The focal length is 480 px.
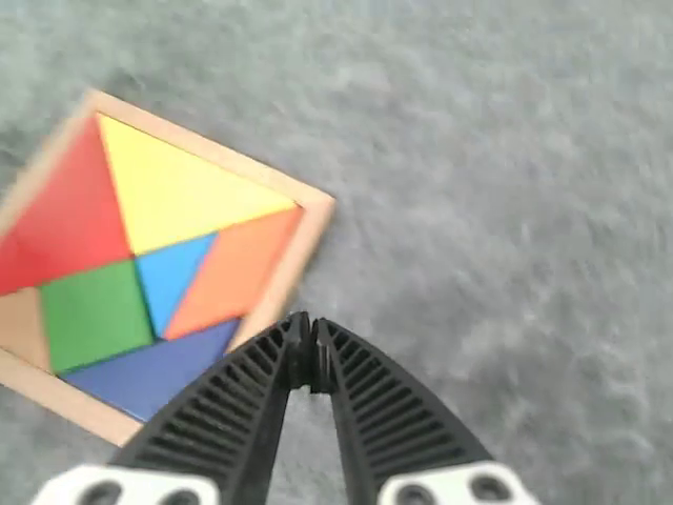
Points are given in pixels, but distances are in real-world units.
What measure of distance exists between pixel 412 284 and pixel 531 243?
0.184 ft

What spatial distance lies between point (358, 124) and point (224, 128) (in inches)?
2.44

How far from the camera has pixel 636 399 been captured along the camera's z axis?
0.189 m

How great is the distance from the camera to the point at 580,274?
20.5cm

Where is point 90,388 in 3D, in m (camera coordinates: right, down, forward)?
(-0.089, 0.052, 0.176)

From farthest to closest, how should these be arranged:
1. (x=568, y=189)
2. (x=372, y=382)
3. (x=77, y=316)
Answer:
(x=568, y=189)
(x=77, y=316)
(x=372, y=382)

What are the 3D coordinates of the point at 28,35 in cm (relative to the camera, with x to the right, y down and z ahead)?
(-14.8, -10.3, 23.3)

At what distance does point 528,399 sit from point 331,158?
130mm

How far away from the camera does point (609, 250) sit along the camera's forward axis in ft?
0.684

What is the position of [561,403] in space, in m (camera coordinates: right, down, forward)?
(0.089, 0.061, 0.187)

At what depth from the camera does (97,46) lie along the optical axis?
0.231 metres

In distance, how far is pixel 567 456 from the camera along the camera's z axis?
0.181m

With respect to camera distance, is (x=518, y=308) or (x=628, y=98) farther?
(x=628, y=98)

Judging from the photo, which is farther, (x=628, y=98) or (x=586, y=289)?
(x=628, y=98)

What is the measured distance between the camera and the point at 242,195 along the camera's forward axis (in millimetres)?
204

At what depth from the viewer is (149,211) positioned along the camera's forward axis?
0.659ft

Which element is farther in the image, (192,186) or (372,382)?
(192,186)

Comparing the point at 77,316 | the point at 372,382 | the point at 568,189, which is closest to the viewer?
the point at 372,382

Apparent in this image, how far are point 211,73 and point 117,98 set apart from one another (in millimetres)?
45

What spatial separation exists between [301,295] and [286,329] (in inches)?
2.91

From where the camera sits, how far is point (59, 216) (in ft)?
0.656

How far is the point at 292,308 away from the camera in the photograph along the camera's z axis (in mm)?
196

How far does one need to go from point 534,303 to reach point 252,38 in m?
0.181
